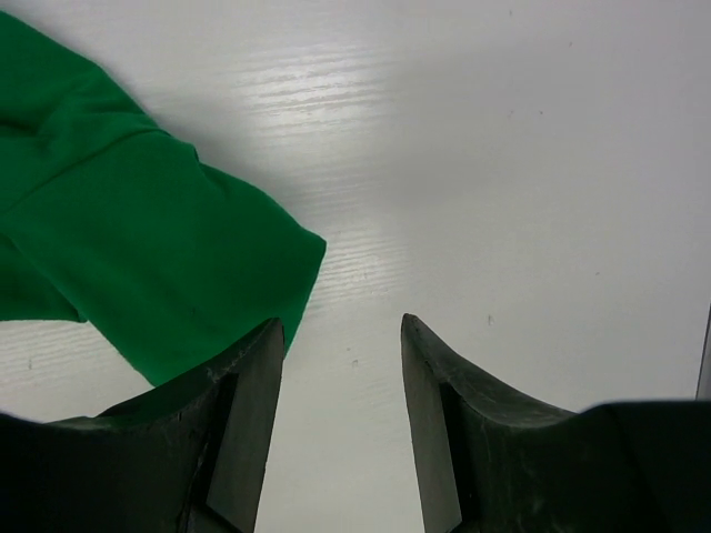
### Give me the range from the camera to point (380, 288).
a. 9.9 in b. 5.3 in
a

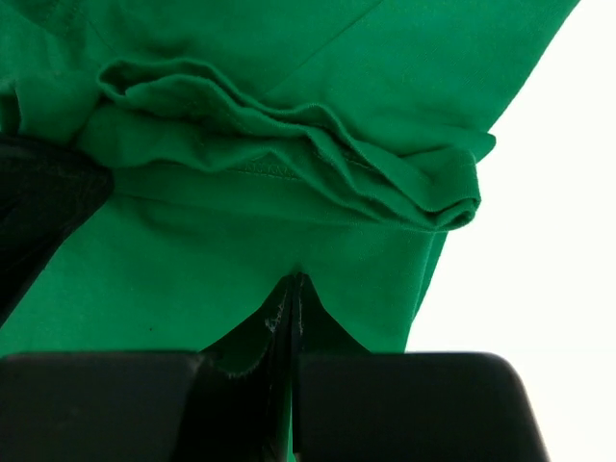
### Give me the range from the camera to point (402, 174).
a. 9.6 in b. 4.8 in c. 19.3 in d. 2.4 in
b

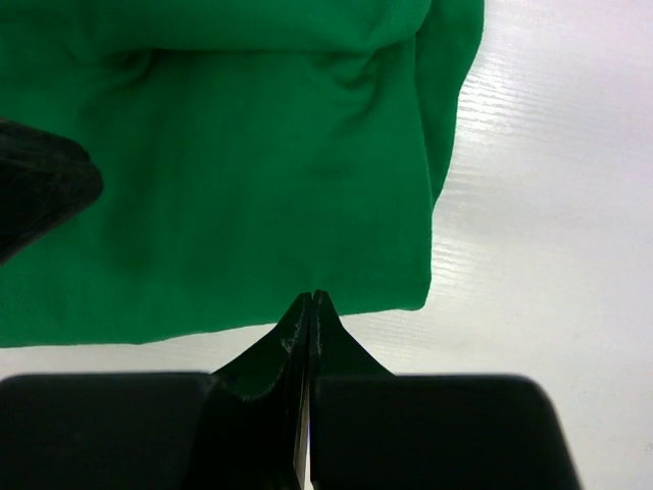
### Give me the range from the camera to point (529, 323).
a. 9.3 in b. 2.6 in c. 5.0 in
a

